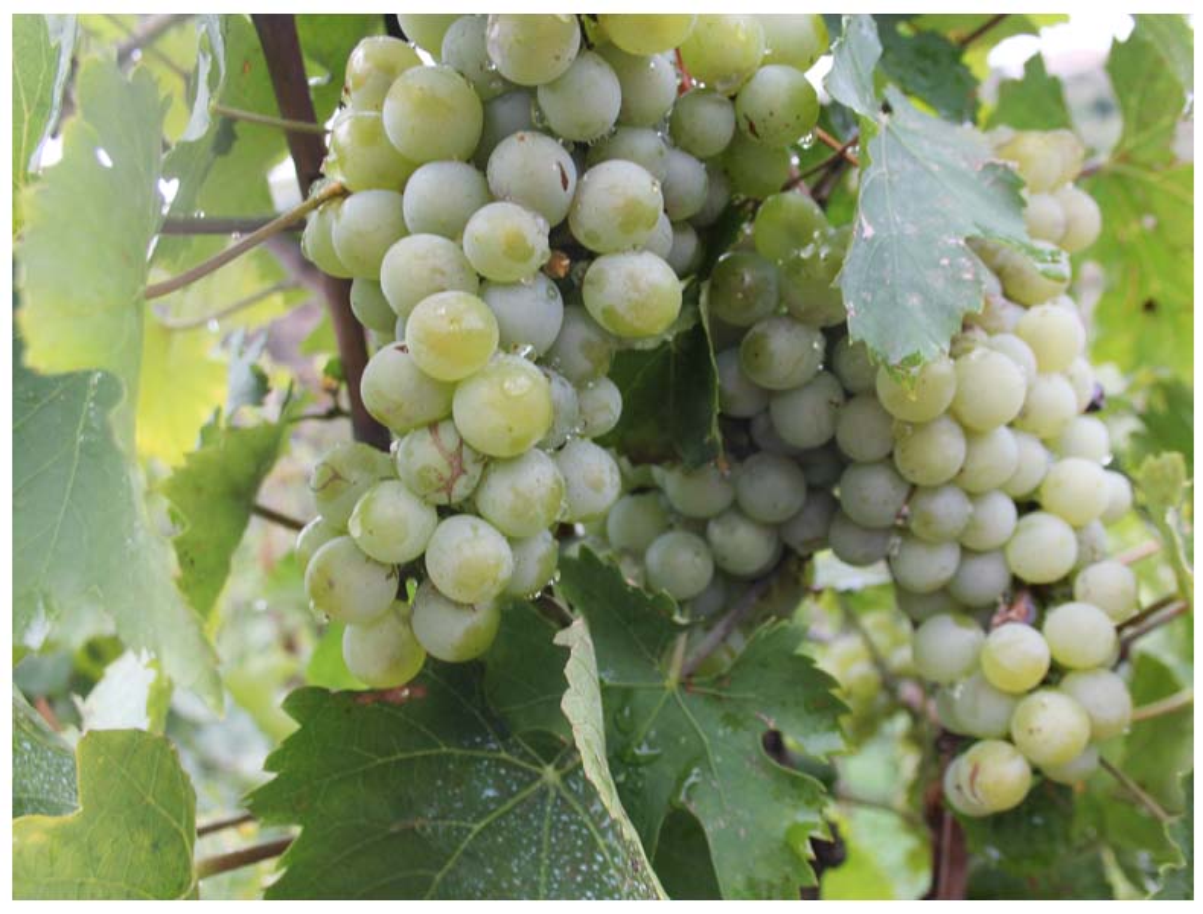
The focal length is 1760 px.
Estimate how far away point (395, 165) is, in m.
0.31
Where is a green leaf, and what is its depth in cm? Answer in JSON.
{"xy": [436, 802], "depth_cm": 34.2}
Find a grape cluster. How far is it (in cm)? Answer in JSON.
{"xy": [518, 285], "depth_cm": 30.3}
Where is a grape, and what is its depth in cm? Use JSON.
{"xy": [503, 407], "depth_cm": 29.3}
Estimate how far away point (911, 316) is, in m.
0.32
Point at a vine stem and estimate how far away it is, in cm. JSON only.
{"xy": [244, 244], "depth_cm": 32.4}
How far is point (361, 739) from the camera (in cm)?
34.2
